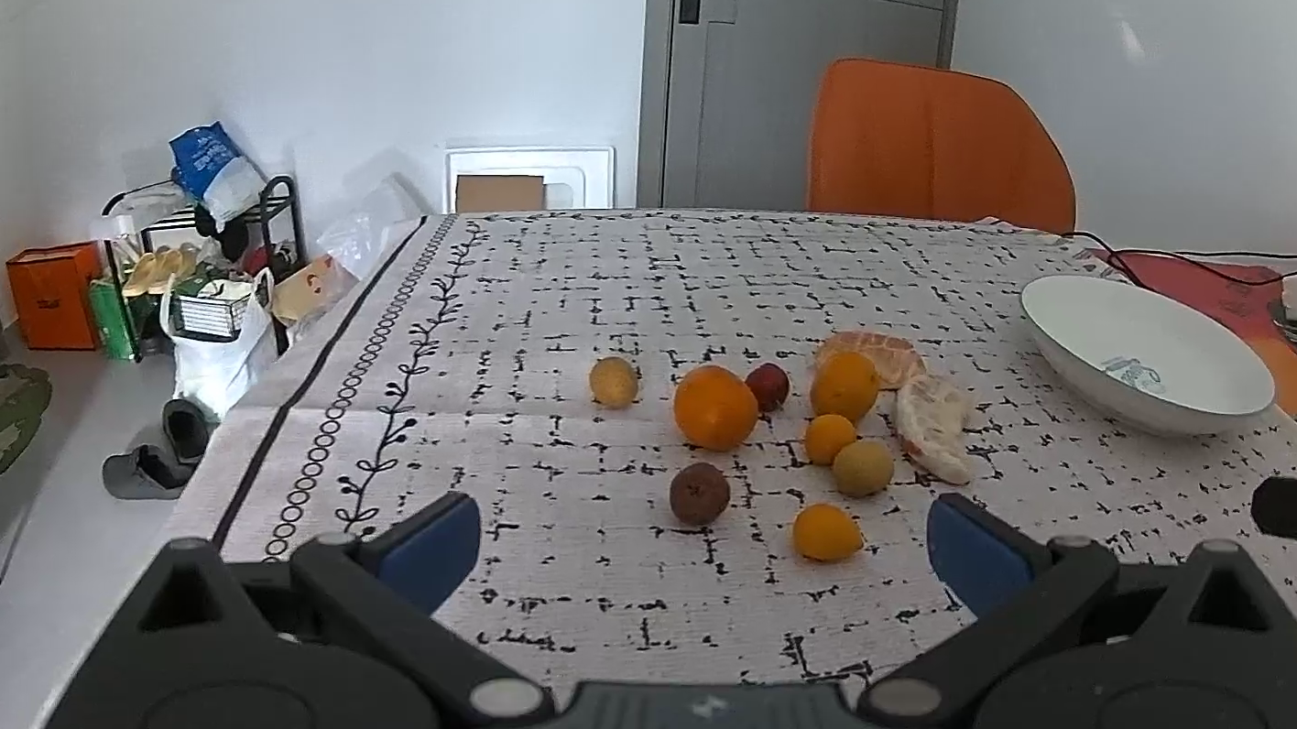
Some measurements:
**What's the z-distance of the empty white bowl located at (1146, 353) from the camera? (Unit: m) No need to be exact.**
0.45 m.

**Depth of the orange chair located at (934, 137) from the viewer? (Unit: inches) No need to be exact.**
39 in.

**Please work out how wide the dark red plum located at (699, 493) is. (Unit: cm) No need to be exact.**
3 cm.

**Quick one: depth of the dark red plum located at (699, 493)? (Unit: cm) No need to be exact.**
28 cm.

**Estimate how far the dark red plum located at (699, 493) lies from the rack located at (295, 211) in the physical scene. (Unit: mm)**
1909 mm.

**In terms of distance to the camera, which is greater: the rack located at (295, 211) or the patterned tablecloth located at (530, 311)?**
The rack.

